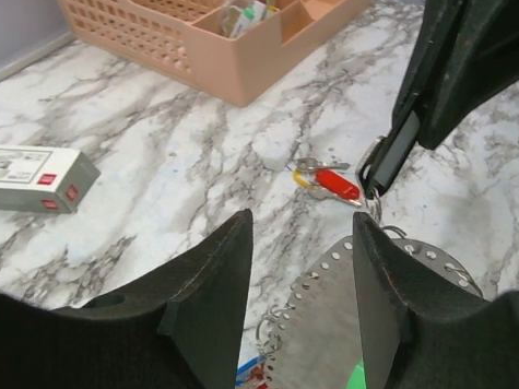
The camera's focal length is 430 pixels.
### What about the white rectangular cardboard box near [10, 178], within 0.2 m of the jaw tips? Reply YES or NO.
NO

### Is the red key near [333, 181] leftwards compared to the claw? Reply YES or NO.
NO

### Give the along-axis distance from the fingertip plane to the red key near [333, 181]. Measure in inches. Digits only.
6.9

